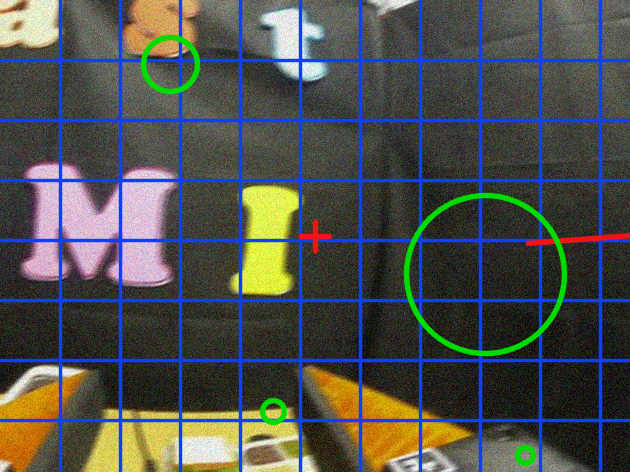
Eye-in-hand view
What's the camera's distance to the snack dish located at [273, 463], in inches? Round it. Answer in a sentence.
Its depth is about 23 in.

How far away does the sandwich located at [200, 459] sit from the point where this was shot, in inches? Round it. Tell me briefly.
About 21 in.

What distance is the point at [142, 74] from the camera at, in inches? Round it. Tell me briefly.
Maybe 35 in.

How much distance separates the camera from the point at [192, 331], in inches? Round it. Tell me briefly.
Roughly 37 in from the viewpoint.

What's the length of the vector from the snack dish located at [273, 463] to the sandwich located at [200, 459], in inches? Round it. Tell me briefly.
About 5 in.

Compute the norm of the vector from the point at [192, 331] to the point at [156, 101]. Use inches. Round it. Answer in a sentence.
The distance is about 27 in.

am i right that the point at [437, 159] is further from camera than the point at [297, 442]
yes

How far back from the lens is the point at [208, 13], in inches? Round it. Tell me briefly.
38 in.

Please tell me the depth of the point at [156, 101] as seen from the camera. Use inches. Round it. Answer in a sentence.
I'd estimate 35 in.

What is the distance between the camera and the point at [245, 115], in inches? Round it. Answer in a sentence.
The camera is 40 in from the point at [245, 115].

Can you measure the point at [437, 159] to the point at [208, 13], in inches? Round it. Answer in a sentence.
They're about 33 in apart.

